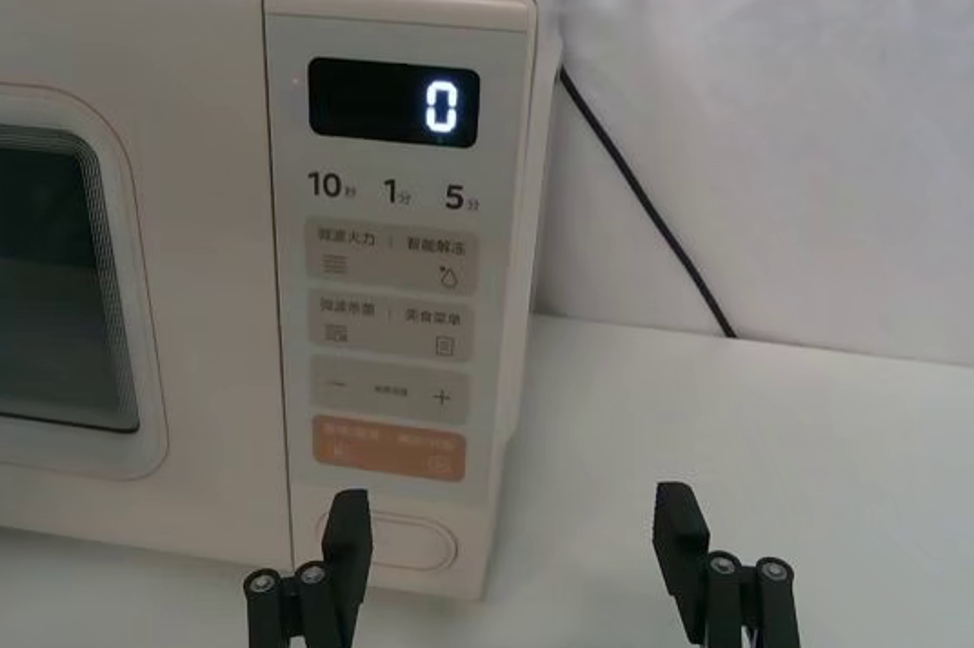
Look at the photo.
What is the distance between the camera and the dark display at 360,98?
about 8.8 inches
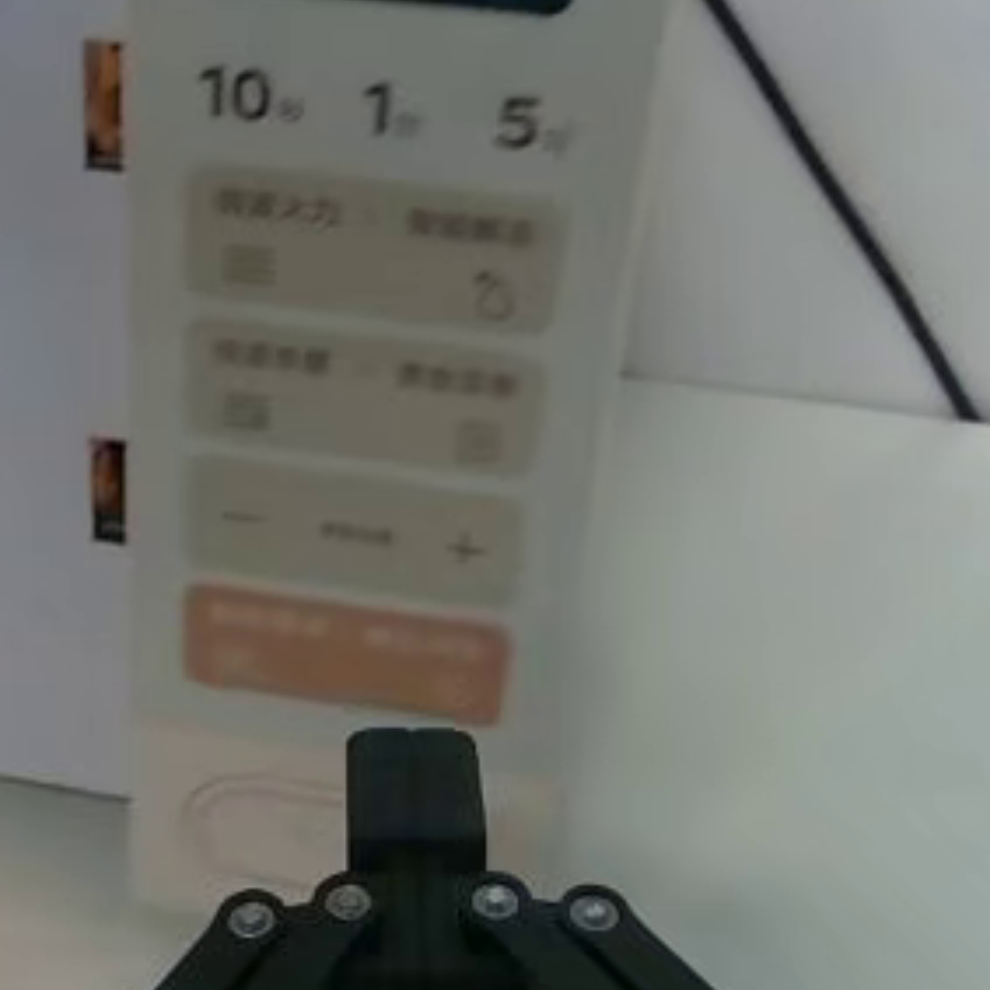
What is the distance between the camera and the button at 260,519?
about 9.6 inches
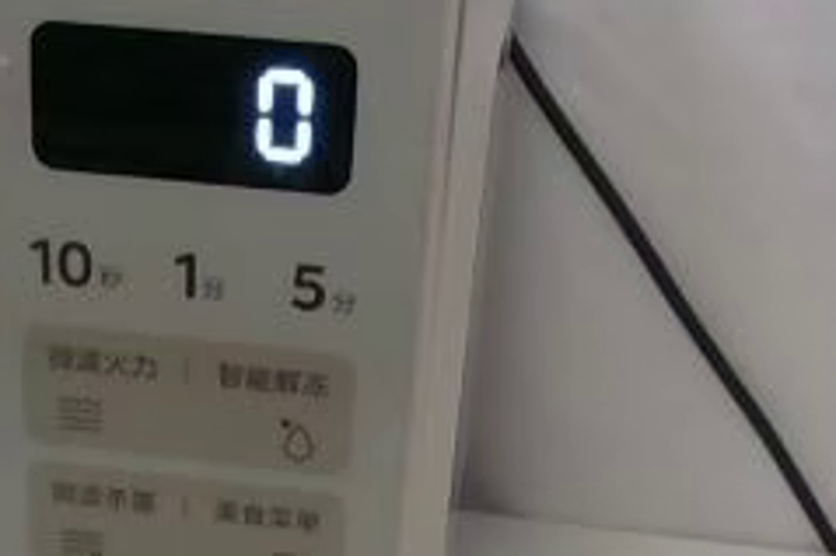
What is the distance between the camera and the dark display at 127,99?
about 8.9 inches
